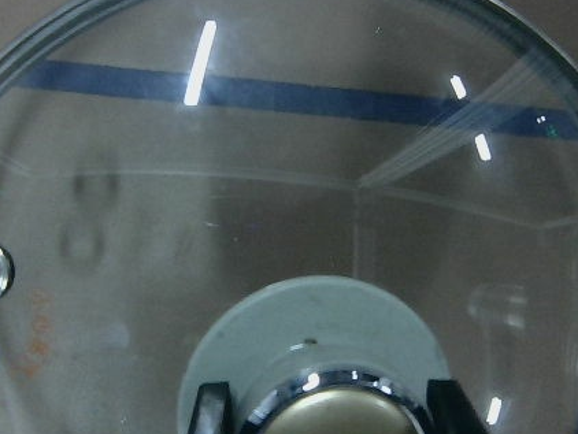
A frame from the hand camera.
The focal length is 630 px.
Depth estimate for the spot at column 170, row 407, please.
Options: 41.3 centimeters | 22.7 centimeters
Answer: 22.7 centimeters
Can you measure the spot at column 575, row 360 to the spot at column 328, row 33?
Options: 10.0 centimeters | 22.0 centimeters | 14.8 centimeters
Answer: 14.8 centimeters
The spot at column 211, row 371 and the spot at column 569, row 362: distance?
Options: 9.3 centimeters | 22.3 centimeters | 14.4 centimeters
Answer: 14.4 centimeters
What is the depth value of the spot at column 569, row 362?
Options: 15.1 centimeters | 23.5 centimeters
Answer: 23.5 centimeters
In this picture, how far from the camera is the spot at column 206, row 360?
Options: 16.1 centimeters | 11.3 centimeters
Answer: 16.1 centimeters
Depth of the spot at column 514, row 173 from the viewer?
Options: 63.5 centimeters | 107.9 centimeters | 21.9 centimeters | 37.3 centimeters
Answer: 21.9 centimeters
